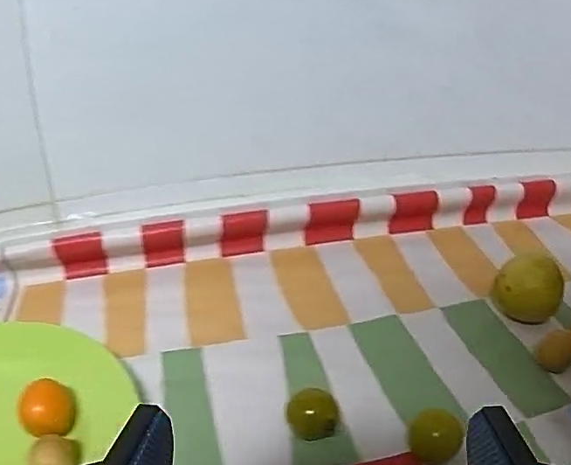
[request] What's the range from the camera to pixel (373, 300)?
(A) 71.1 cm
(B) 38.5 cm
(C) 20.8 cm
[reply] (B)
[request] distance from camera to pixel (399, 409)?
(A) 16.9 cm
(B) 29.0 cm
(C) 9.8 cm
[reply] (B)
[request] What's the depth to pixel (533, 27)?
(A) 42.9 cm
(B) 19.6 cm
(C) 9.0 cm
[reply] (A)
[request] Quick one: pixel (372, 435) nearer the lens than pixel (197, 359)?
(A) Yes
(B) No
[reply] (A)
